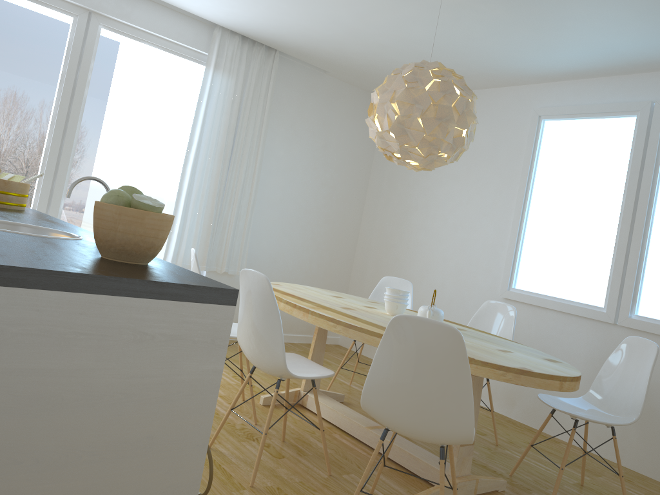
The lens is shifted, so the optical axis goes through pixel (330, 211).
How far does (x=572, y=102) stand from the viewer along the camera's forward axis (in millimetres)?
4500

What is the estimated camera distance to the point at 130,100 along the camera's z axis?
4.64 metres

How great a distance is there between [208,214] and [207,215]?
1cm

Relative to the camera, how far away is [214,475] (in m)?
2.48

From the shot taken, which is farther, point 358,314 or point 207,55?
point 207,55

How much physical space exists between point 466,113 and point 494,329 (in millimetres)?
1591

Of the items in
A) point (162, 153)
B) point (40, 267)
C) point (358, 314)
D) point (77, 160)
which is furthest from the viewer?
point (162, 153)

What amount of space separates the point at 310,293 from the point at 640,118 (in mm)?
2619

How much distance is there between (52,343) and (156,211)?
44 cm

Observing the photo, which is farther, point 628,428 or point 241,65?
point 241,65

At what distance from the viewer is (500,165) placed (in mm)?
4915

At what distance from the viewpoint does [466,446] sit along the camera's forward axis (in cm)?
278

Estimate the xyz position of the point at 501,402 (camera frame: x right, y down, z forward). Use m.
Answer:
(1.36, 1.51, 4.52)

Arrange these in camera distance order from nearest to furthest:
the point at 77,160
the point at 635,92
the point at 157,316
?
the point at 157,316
the point at 635,92
the point at 77,160

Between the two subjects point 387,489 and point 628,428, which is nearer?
point 387,489

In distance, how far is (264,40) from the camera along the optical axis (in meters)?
5.04

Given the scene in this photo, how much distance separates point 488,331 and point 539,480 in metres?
0.99

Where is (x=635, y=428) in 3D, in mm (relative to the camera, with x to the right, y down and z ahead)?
(2003, 1422, 3743)

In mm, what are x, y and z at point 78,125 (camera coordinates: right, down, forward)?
(-1934, -664, 4396)

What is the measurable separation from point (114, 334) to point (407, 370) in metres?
1.17

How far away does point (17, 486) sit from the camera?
1.10m

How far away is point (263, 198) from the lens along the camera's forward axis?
5.38 metres

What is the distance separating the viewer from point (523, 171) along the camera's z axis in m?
4.68
